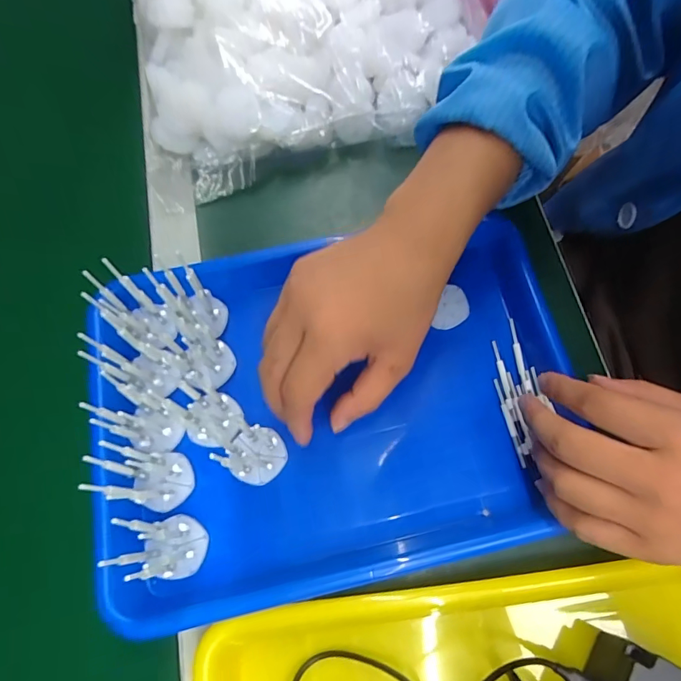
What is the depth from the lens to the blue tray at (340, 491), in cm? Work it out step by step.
Opposite edges: (83, 359), (568, 359)
Real size across the view ≈ 35.2 cm
Size in pixels = 568 − 83 = 485 px
Focal length ≈ 440 px
Distance = focal length × real size / size in pixels = 440 × 35.2 / 485 = 31.9 cm
